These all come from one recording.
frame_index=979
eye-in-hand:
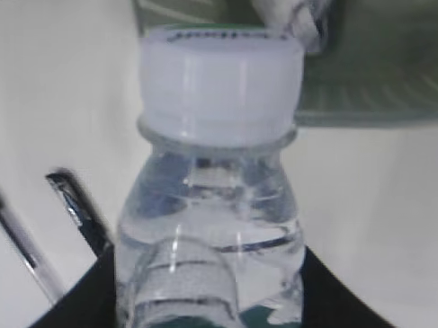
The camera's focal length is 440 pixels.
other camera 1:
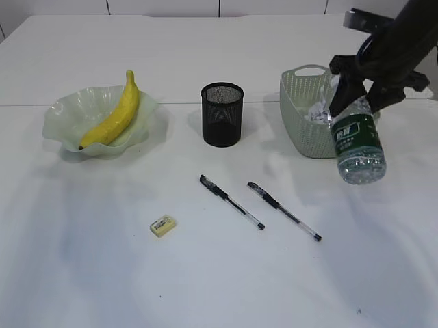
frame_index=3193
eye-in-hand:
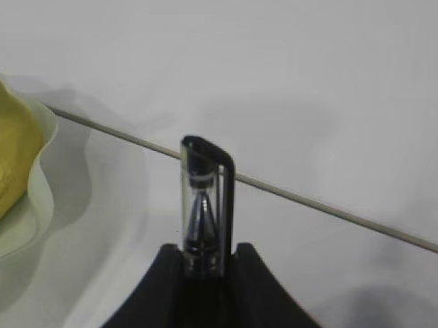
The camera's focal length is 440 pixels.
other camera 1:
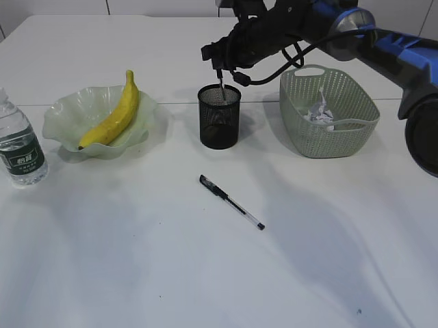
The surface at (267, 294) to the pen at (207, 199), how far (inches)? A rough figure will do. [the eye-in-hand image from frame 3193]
1 inch
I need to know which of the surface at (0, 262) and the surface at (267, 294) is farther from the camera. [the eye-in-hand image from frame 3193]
the surface at (0, 262)
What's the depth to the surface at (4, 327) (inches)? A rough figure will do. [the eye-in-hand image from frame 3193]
11 inches
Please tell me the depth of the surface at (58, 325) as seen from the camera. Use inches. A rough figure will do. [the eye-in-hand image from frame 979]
3 inches
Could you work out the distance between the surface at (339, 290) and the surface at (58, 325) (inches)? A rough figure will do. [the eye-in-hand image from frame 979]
2 inches
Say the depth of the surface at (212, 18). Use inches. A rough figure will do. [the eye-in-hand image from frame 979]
9 inches
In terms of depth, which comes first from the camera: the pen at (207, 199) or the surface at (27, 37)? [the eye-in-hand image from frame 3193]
the pen at (207, 199)
